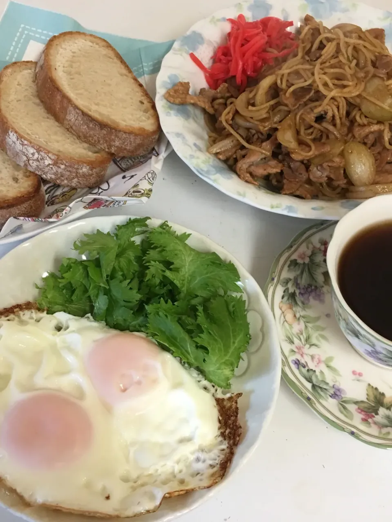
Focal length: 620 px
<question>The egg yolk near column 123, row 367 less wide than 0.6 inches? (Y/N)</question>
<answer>N</answer>
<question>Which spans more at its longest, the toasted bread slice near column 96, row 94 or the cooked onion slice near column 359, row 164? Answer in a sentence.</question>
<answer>Comparing the toasted bread slice near column 96, row 94 with the cooked onion slice near column 359, row 164 by longest dimension, the larger is the toasted bread slice.</answer>
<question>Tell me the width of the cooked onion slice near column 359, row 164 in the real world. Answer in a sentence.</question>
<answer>A gripper closing on the cooked onion slice near column 359, row 164 needs an opening of about 0.8 inches.</answer>
